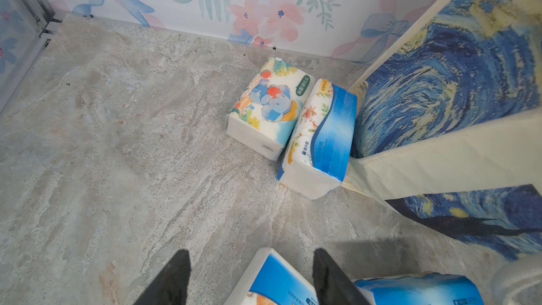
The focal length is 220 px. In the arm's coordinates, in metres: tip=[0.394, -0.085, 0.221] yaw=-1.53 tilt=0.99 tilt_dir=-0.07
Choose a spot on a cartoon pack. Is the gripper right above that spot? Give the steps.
Cartoon pack: at (269, 293)
Going straight down, the gripper lands at: (224, 262)
Error right in the image: about 0.041 m
Error up in the image: about -0.024 m
Image right, in the arm's axes = (cos(yaw), sin(yaw)) = (cos(-1.53), sin(-1.53)) = (0.041, -0.999)
Image up, in the arm's axes = (-sin(yaw), cos(yaw)) = (0.999, 0.041)
Move = error right * image right + error up * image up = 0.041 * (0.041, -0.999) + (-0.024) * (0.999, 0.041) = (-0.022, -0.042) m
Goal = tip + move = (0.394, -0.085) + (-0.022, -0.042) = (0.372, -0.127) m
Distance to move = sqrt((-0.022)^2 + (-0.042)^2) = 0.047 m
Lined up (within 0.02 m)? 0.047 >= 0.02, so no
